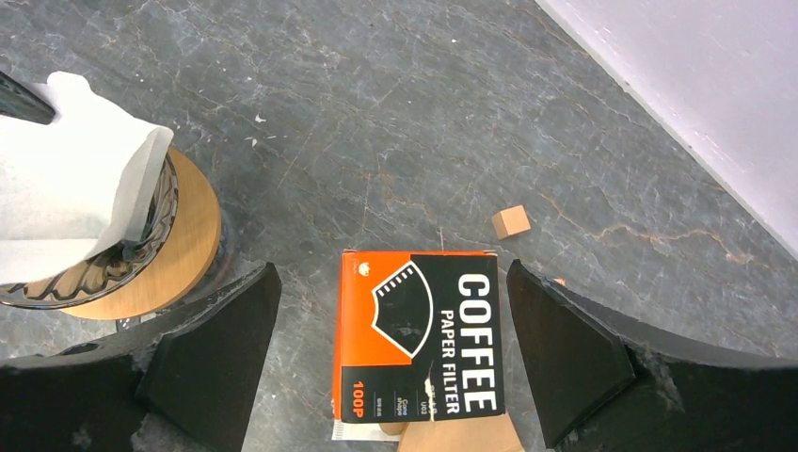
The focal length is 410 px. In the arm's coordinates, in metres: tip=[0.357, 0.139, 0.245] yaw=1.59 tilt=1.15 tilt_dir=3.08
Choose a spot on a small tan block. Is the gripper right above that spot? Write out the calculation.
Small tan block: at (511, 222)
Where the gripper would land: (356, 305)
Gap right in the image ≈ 0.151 m
Gap up in the image ≈ 0.081 m
Image right, in the arm's axes = (cos(yaw), sin(yaw)) = (cos(1.59), sin(1.59)) = (-0.019, 1.000)
Image up, in the arm's axes = (-sin(yaw), cos(yaw)) = (-1.000, -0.019)
Move = gap right × image right + gap up × image up = 0.151 × (-0.019, 1.000) + 0.081 × (-1.000, -0.019) = (-0.084, 0.149) m
Target = tip + move = (0.357, 0.139) + (-0.084, 0.149) = (0.273, 0.288) m
Distance to move = √((-0.084)² + 0.149²) = 0.171 m
Lined up (within 0.02 m)? 0.171 ≥ 0.02, so no
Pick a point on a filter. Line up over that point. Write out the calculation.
Filter: at (66, 188)
Where the gripper would land: (356, 305)
Gap right in the image ≈ -0.137 m
Gap up in the image ≈ 0.040 m
Image right, in the arm's axes = (cos(yaw), sin(yaw)) = (cos(1.59), sin(1.59)) = (-0.019, 1.000)
Image up, in the arm's axes = (-sin(yaw), cos(yaw)) = (-1.000, -0.019)
Move = gap right × image right + gap up × image up = -0.137 × (-0.019, 1.000) + 0.040 × (-1.000, -0.019) = (-0.037, -0.138) m
Target = tip + move = (0.357, 0.139) + (-0.037, -0.138) = (0.320, 0.001) m
Distance to move = √((-0.037)² + (-0.138)²) = 0.143 m
Lined up already (within 0.02 m)? 0.143 ≥ 0.02, so no
